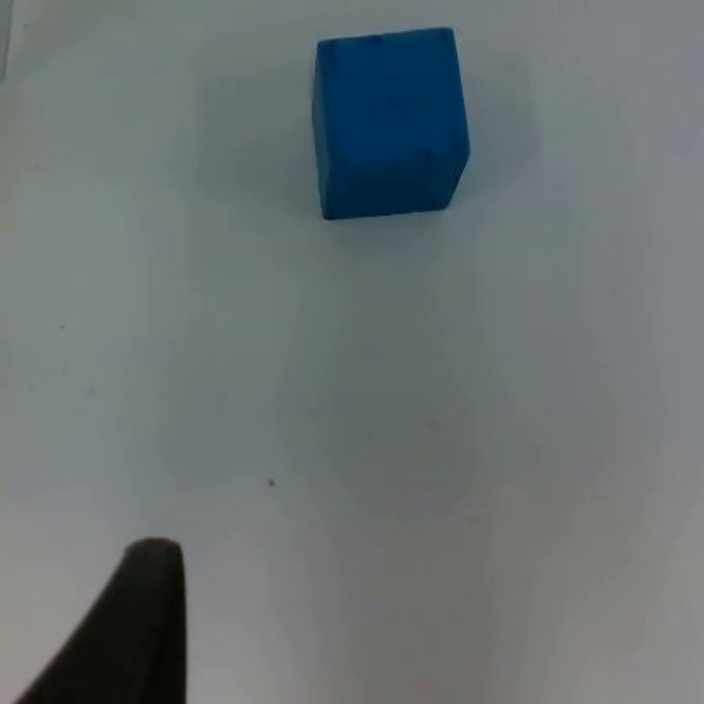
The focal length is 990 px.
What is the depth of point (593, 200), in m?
0.39
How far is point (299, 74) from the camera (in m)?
0.41
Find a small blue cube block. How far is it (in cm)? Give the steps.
Location: (392, 120)
Opposite edges: (382, 35), (398, 214)
Span in the image = sqrt((398 - 382)^2 + (214 - 35)^2) = 180 px
Physical span: about 6.7 cm
Depth = focal length * physical span / span in the image = 990 * 6.7 / 180 = 36.9 cm
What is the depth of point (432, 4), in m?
0.42
